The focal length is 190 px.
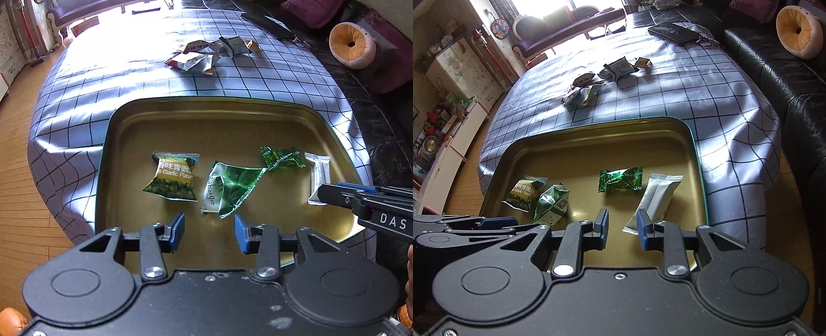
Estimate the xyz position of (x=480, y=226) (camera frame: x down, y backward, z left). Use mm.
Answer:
(65, -167, 160)

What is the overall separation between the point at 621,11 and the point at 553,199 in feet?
9.126

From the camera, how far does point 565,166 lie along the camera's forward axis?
11.23 inches

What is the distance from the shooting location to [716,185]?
0.627 ft

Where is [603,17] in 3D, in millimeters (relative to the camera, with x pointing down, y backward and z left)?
(-2035, -2000, 245)

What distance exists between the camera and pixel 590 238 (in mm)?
94

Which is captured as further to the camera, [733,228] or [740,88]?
[740,88]

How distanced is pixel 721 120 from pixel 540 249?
0.282 meters

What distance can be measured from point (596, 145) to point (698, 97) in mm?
184

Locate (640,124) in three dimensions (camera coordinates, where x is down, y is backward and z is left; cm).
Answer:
(-6.3, -26.8, -2.6)

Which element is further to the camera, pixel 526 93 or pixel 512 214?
pixel 526 93

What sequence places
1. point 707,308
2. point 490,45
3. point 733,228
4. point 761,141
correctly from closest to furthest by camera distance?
point 707,308 < point 733,228 < point 761,141 < point 490,45

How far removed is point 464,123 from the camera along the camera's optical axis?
1676mm

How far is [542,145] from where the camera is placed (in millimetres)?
319

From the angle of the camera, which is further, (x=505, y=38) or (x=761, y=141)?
(x=505, y=38)

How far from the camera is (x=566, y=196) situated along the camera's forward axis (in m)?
0.228

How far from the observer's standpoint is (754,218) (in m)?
0.157

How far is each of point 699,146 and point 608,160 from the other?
0.418 ft

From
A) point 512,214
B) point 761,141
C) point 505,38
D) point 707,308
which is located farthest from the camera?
point 505,38

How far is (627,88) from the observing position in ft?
1.133

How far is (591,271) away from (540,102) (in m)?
0.461

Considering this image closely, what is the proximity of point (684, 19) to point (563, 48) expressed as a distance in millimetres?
2176

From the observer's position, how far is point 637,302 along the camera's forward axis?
4.3cm
